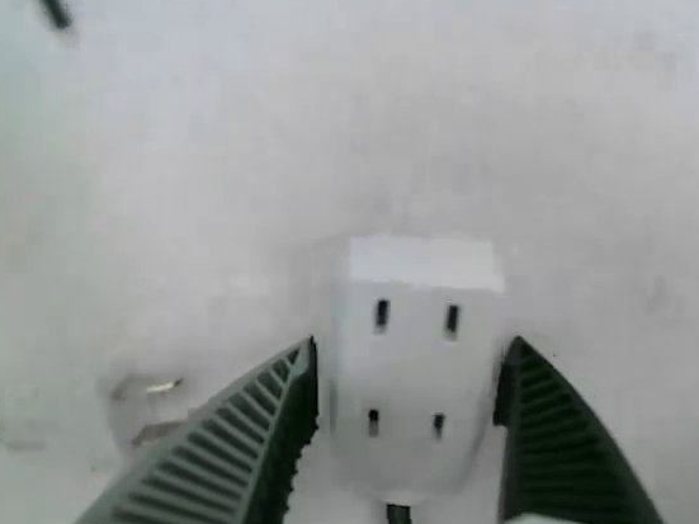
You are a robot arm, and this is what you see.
Q: Work out how far the metal prong at 165,387 is from the camera's viewpoint.
A: I'd estimate 134 mm.
Q: Estimate the camera's range to the spot at pixel 610,487.
A: 84 mm or so.
Q: Now determine: the spot at pixel 591,509 or the spot at pixel 623,74, which is farther from the camera?
A: The spot at pixel 623,74, by depth.
